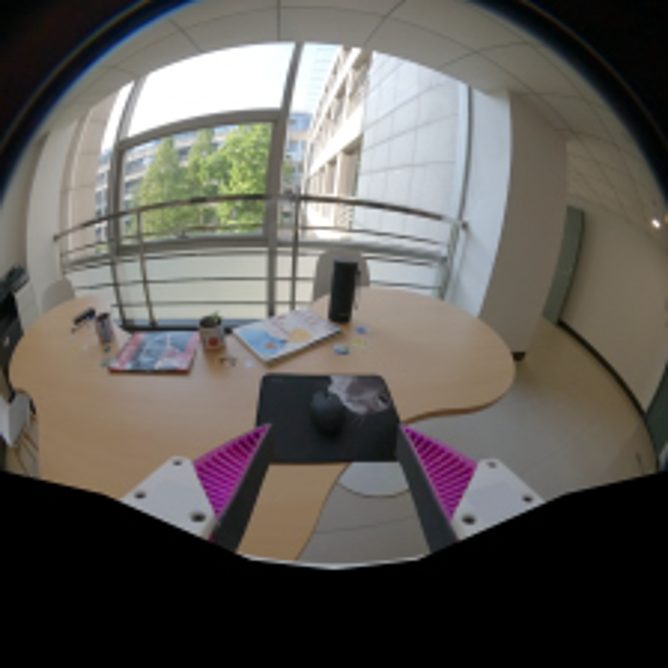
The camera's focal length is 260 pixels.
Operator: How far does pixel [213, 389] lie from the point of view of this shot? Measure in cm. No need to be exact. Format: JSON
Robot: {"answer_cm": 55}
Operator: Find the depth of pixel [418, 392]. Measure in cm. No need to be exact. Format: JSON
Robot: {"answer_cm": 61}
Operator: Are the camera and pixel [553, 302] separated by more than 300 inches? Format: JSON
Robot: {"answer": false}
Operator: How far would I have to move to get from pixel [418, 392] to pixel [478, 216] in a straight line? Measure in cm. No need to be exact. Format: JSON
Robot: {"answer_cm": 180}
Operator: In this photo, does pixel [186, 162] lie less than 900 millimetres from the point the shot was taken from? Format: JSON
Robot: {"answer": false}
